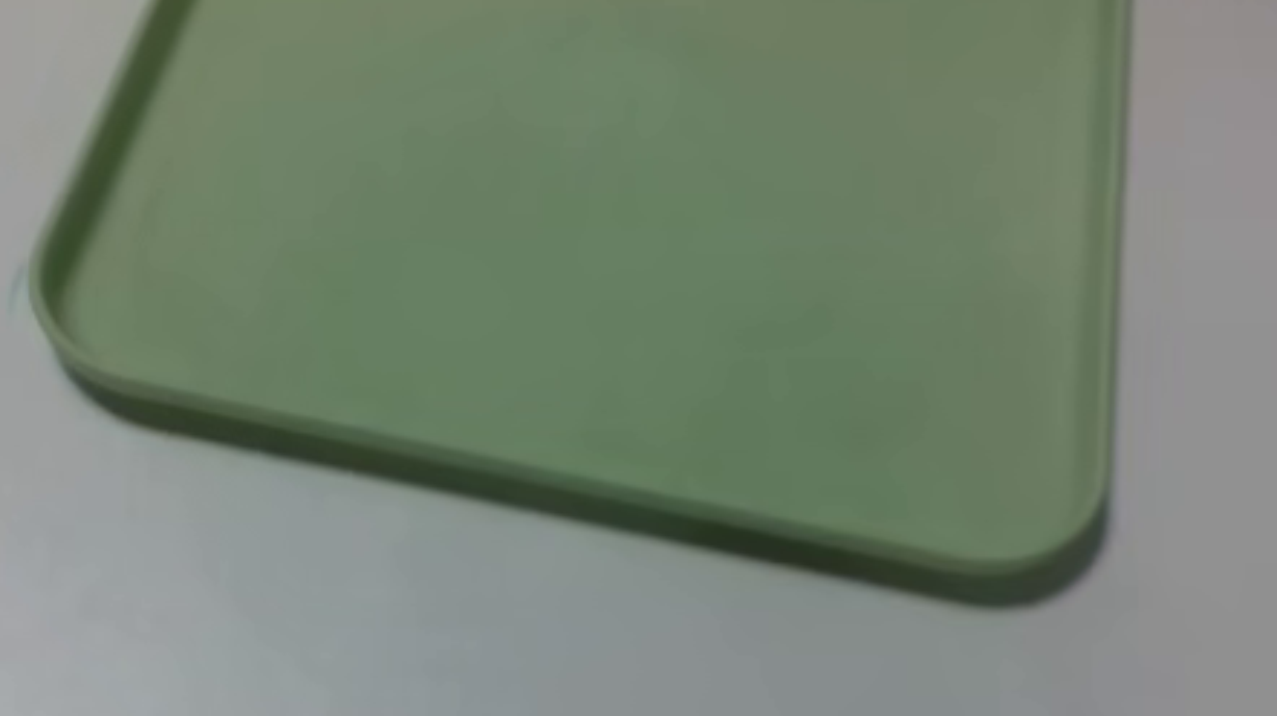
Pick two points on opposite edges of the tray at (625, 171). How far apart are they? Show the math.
Real size ≈ 26.3 cm
Edge pixels: (77, 171), (1116, 211)
Size in pixels = √((1116 − 77)² + (211 − 171)²) = 1040 px
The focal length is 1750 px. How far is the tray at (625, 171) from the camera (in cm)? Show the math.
Distance = focal length × real size ÷ size in pixels = 1750 × 26.3 ÷ 1040 = 44.3 cm
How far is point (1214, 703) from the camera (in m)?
0.389
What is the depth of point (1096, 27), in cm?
49.2
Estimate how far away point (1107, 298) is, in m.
0.437
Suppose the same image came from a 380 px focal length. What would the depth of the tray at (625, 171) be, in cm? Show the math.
Distance = focal length × real size ÷ size in pixels = 380 × 26.3 ÷ 1040 = 9.6 cm
